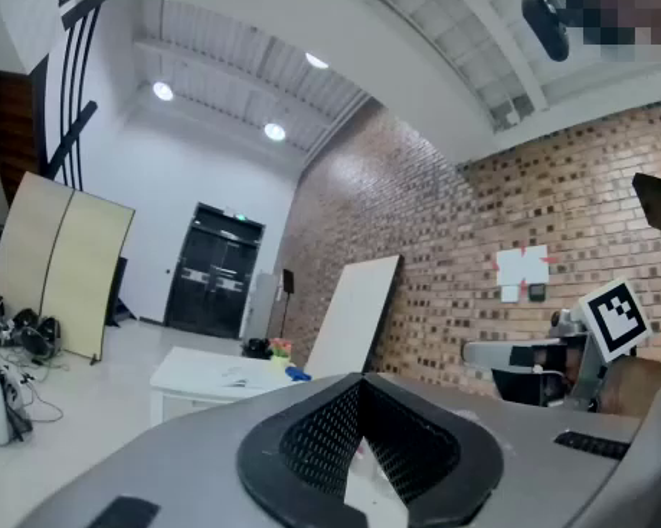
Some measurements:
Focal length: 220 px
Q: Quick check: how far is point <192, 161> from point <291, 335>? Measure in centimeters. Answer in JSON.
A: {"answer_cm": 537.1}
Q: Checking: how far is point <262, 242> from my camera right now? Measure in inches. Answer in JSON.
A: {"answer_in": 245.7}
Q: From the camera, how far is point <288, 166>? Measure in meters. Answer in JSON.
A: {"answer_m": 6.774}
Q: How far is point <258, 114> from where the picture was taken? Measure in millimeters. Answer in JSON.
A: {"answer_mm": 5527}
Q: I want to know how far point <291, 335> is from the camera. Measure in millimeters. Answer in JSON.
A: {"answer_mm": 3668}
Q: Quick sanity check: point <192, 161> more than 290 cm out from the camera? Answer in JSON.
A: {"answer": true}
